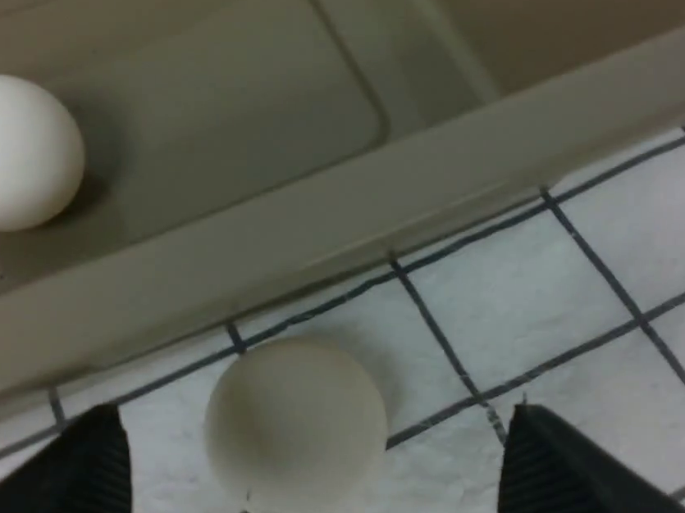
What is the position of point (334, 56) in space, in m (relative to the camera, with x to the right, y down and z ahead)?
(-0.003, -0.063, 0.235)

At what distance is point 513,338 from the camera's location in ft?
0.635

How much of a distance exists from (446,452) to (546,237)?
0.222ft

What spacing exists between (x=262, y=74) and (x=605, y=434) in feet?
0.466

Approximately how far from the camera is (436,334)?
0.636 feet

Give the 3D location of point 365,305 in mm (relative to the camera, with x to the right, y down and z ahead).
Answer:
(6, 13, 197)

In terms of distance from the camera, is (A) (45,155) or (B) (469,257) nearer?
(A) (45,155)

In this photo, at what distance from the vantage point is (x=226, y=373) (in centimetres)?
17.9

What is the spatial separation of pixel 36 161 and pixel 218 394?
2.86 inches

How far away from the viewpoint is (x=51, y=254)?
200mm

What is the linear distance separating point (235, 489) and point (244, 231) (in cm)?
8.6

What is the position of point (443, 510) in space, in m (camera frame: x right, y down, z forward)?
(0.023, 0.059, 0.173)

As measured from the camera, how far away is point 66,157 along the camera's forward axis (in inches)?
7.29

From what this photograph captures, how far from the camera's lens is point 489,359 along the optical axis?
191 millimetres

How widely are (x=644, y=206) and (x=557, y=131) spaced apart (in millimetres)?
114

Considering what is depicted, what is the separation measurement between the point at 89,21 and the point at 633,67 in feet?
0.596

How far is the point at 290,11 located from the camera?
24.4cm

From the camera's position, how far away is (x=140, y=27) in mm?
239

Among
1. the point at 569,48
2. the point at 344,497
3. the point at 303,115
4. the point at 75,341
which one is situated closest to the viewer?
the point at 75,341

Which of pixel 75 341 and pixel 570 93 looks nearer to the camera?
pixel 75 341

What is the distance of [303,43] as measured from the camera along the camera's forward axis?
23.7 centimetres

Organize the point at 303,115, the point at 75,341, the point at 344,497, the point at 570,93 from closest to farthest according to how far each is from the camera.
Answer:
the point at 75,341, the point at 570,93, the point at 344,497, the point at 303,115
